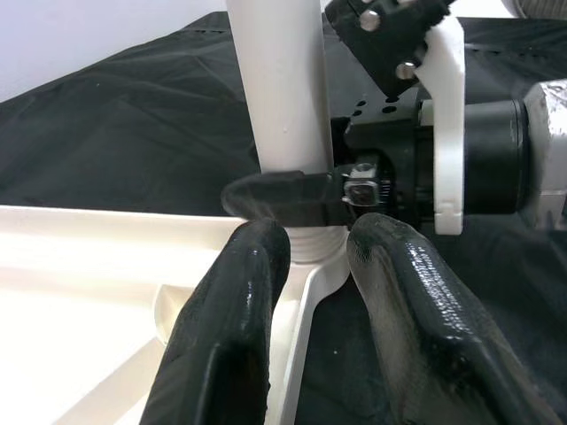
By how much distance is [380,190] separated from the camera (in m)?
0.147

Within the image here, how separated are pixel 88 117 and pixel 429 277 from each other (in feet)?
1.620

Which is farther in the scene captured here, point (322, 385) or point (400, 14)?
point (322, 385)

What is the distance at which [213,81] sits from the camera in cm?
45.6

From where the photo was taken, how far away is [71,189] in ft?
1.139

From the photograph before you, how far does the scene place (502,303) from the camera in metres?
0.201

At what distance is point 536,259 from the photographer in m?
0.216

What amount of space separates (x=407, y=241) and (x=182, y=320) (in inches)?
1.81

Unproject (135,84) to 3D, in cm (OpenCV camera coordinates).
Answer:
(-20.6, -17.6, 48.8)

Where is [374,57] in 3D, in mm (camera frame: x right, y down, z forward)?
(31, -56, 130)

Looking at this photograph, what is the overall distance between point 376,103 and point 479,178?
0.055 metres

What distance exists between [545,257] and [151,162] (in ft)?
1.086

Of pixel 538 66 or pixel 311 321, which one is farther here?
pixel 538 66

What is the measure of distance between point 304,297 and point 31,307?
185mm

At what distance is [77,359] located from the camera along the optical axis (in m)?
0.200

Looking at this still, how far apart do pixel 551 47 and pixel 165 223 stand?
442 millimetres

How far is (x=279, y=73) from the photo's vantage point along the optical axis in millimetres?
152

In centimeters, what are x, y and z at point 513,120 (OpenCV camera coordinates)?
(8.6, -3.6, 13.8)

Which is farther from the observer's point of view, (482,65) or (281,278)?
(482,65)

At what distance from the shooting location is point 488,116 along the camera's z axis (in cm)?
14.2

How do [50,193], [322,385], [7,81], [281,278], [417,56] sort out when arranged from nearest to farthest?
[281,278] < [417,56] < [322,385] < [50,193] < [7,81]

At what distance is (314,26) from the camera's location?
0.480 ft

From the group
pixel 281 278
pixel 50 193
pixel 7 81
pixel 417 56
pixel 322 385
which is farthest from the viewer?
pixel 7 81
